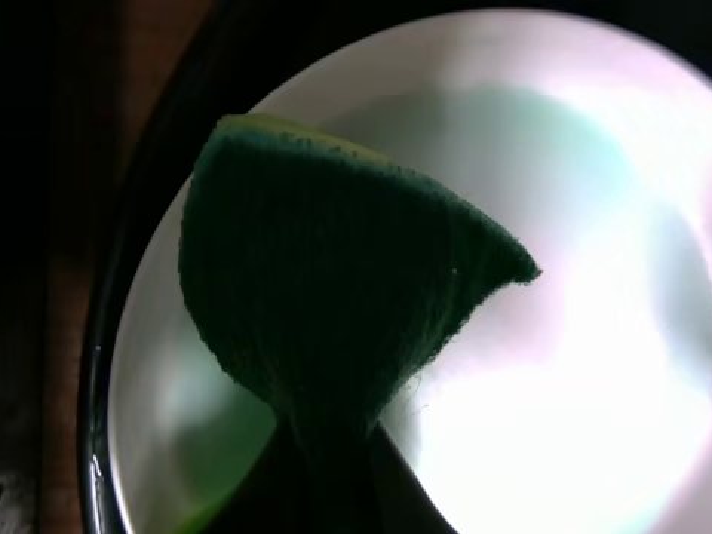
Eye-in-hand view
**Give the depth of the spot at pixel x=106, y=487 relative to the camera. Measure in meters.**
About 0.110 m.

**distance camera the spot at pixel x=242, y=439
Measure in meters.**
About 0.124 m.

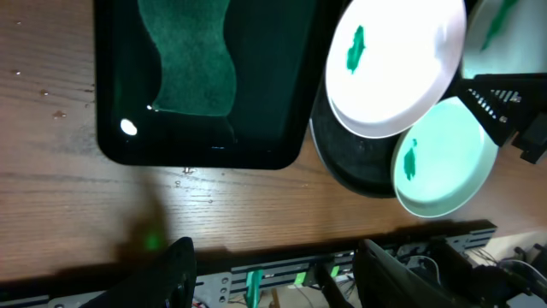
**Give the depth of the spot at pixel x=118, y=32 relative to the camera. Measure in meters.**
About 0.222 m.

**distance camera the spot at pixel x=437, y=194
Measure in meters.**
About 0.441 m.

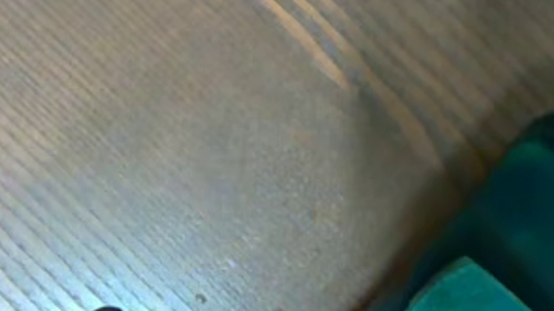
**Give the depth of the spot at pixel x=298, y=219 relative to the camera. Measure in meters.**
About 0.293 m.

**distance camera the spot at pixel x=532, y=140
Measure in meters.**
About 0.287 m.

